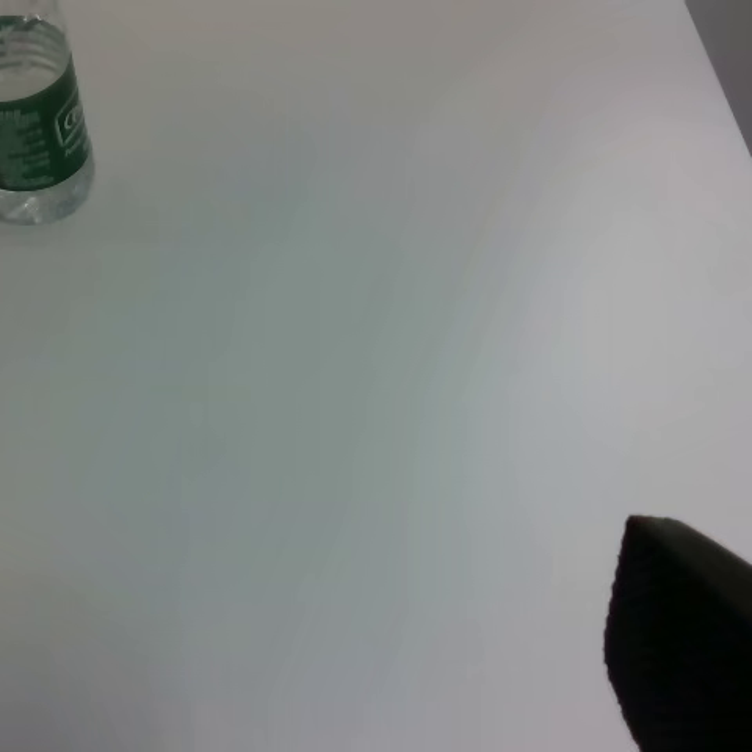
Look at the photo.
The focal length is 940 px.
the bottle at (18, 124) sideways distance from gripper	10.4 centimeters left
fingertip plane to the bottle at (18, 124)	33.3 centimeters
